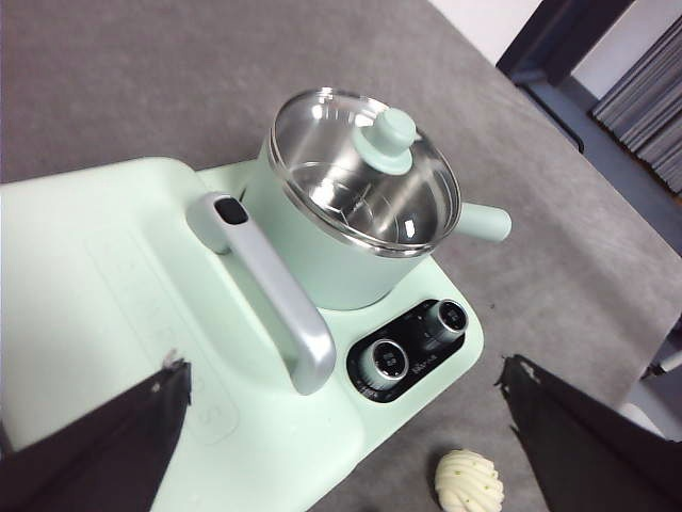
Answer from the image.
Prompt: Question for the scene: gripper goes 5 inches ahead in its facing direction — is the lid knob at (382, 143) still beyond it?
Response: Yes.

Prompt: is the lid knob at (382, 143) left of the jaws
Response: No.

